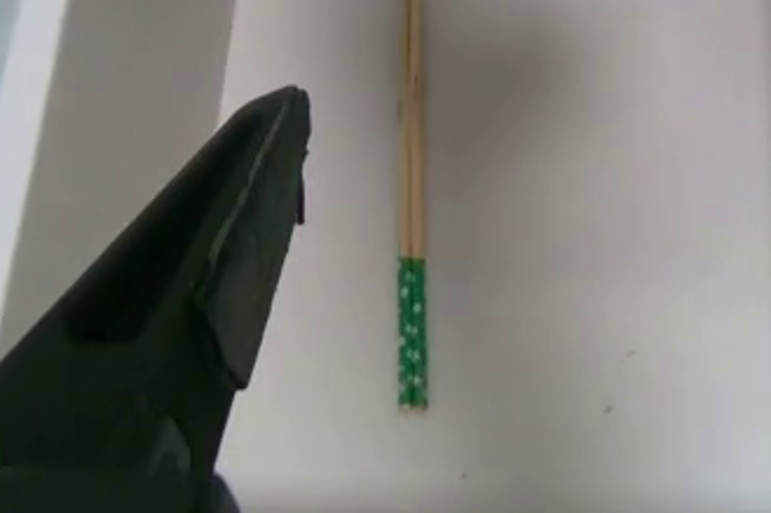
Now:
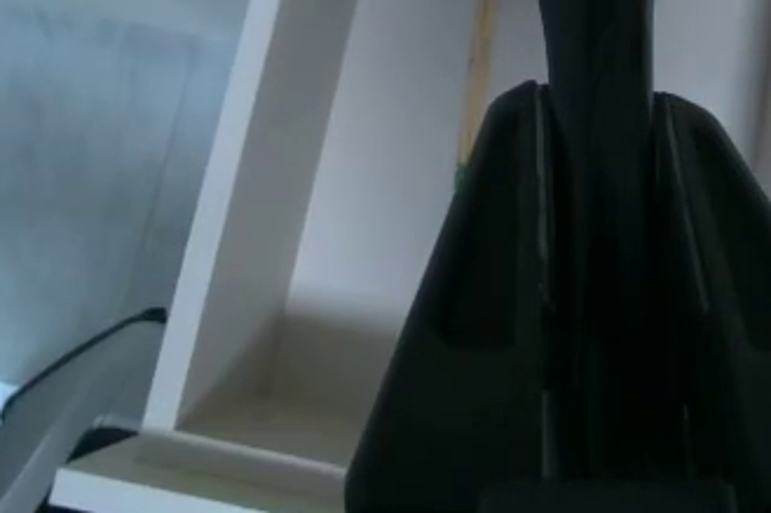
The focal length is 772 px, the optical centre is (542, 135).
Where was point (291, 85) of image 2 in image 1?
[107, 164]
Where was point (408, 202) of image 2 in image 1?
[332, 325]
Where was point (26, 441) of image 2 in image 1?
out of view
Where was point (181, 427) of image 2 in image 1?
out of view
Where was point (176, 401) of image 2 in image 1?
out of view
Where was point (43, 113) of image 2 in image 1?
out of view
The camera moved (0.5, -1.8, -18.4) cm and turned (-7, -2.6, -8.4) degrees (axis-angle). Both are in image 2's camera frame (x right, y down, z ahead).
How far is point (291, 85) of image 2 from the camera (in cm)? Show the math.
In image 1: (107, 164)
Lens distortion: small
With the camera's turn undone = (107, 164) rotated by (7, 2.6, 8.4) degrees = (156, 10)
Shift in x = 156 - 291 = -135 px
Pixels from centre = 156 - 542 = -386 px
Depth = (focal length × move right - pixels from centre × move ahead) / shift = (772 × 0.5 - (-386) × (-18.4)) / (-135) = (386 - 7102.4) / (-135) = -6716.4 / (-135) = 49.8 cm
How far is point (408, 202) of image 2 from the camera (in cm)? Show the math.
In image 1: (332, 325)
Lens distortion: small
With the camera's turn undone = (332, 325) rotated by (7, 2.6, 8.4) degrees = (355, 197)
Shift in x = 355 - 408 = -53 px
Pixels from centre = 355 - 542 = -187 px
Depth = (focal length × move right - pixels from centre × move ahead) / shift = (772 × 0.5 - (-187) × (-18.4)) / (-53) = (386 - 3440.8) / (-53) = -3054.8 / (-53) = 57.6 cm
